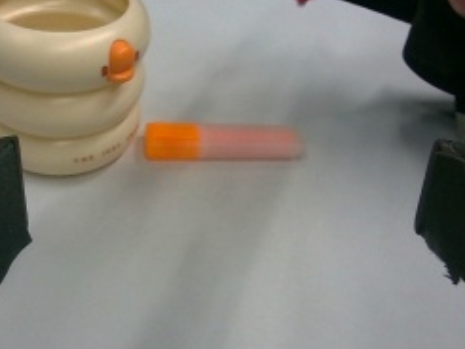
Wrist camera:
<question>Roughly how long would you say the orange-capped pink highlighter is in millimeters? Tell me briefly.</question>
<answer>About 114 mm.</answer>
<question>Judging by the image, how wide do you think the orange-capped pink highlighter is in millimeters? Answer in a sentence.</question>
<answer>It measures about 23 mm.</answer>
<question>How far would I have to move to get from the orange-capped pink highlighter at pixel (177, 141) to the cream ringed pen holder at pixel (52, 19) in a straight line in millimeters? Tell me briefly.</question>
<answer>Looks like 113 mm.</answer>
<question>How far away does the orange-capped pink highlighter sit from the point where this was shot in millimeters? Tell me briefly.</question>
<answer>Close to 278 mm.</answer>
